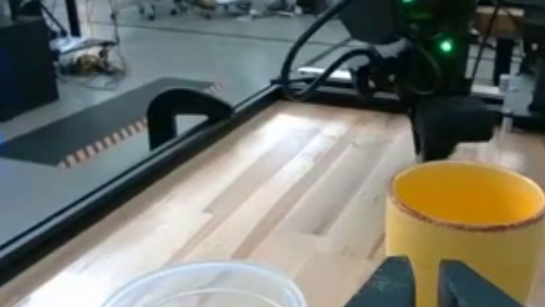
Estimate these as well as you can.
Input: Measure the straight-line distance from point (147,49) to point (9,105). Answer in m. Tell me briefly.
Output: About 1.069 m, straight-line.
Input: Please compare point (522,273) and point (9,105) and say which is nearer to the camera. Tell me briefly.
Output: Point (522,273), it seems.
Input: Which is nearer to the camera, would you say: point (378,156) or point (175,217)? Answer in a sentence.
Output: Pretty sure it's point (175,217).
